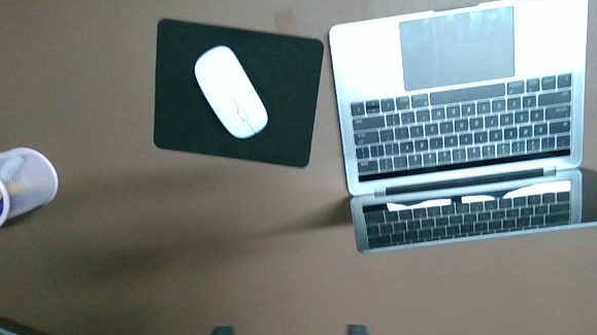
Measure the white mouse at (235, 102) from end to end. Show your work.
Physical span ≈ 11.2 cm
Edge pixels: (207, 52), (253, 134)
Span in the image = √((253 - 207)² + (134 - 52)²) = 94 px
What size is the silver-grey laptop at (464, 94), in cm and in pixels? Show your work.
Physical span ≈ 29.9 cm
Edge pixels: (339, 110), (583, 80)
Span in the image = √((583 - 339)² + (110 - 80)²) = 246 px
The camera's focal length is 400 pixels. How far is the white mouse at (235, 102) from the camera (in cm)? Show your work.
Distance from the camera = focal length · physical span / span in the image = 400 · 11.2 / 94 = 47.7 cm
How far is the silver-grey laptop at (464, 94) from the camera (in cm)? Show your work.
Distance from the camera = focal length · physical span / span in the image = 400 · 29.9 / 246 = 48.6 cm
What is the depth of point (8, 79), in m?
0.51
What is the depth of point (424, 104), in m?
0.49
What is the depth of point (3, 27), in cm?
49.1
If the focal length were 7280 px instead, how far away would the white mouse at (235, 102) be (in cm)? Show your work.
Distance from the camera = focal length · physical span / span in the image = 7280 · 11.2 / 94 = 867.4 cm
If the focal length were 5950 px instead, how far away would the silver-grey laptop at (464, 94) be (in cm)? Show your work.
Distance from the camera = focal length · physical span / span in the image = 5950 · 29.9 / 246 = 723.2 cm
